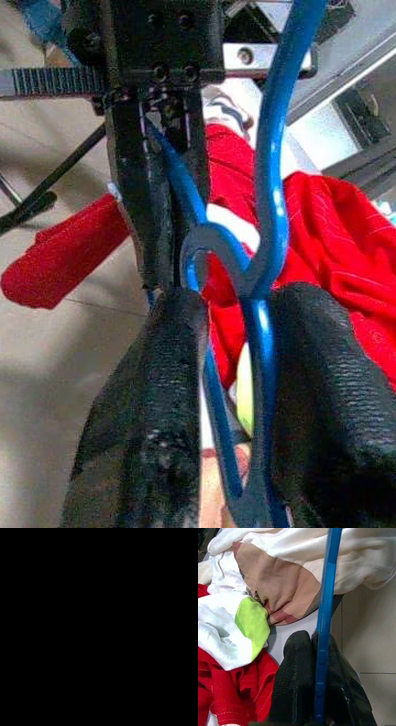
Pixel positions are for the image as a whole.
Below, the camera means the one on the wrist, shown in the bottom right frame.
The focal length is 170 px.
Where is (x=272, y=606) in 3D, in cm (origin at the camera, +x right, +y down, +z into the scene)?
(-3.3, -2.8, 22.7)

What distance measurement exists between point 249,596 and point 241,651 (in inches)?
3.08

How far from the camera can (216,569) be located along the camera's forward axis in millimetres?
382

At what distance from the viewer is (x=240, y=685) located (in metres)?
0.21

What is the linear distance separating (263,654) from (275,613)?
0.193ft

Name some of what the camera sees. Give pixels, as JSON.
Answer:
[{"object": "blue hanger", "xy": [326, 611]}]

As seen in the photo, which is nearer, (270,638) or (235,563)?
(270,638)

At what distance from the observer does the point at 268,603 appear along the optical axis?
0.786ft

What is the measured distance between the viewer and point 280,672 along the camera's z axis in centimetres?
6.6

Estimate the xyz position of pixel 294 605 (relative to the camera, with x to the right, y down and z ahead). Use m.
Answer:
(-0.003, -0.027, 0.217)

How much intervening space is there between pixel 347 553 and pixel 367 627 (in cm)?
82.0

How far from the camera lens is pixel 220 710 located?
18.3 centimetres

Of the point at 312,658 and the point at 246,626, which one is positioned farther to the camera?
the point at 246,626

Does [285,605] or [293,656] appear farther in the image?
[285,605]

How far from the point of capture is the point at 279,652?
0.738 feet

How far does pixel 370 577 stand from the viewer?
7.39 inches

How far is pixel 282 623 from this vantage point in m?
0.23

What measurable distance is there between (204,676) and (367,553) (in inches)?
9.56
